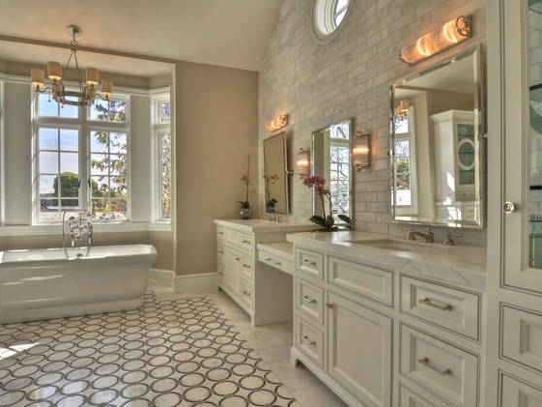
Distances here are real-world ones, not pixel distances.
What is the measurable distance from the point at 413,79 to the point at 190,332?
2789 mm

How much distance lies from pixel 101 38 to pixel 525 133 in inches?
173

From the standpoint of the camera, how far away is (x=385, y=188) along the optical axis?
2556 millimetres

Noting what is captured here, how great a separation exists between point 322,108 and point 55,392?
10.1 feet

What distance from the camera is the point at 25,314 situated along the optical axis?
3.42 meters

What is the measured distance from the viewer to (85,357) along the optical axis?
268 centimetres

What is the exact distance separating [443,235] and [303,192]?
1756mm

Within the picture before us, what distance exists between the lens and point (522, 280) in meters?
1.11

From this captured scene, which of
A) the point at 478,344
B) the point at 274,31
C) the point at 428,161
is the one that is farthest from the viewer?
the point at 274,31

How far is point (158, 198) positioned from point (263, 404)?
3625mm

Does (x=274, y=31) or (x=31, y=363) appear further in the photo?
(x=274, y=31)

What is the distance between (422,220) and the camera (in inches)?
87.4

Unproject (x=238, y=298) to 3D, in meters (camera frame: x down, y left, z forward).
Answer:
(1.05, 0.37, 3.81)

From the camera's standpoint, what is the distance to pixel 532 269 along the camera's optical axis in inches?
43.1

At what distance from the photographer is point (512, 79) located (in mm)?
1135

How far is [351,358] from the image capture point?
6.35 feet

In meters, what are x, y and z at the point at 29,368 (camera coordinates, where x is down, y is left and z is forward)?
(1.22, 1.78, 2.48)

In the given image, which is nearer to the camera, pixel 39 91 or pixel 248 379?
pixel 248 379

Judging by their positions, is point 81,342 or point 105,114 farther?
point 105,114

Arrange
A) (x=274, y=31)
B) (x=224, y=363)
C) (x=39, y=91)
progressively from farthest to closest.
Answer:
(x=274, y=31) > (x=39, y=91) > (x=224, y=363)

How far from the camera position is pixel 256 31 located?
14.3ft

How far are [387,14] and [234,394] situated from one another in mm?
2803

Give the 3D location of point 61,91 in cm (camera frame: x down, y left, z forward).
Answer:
(-108, 202, 326)
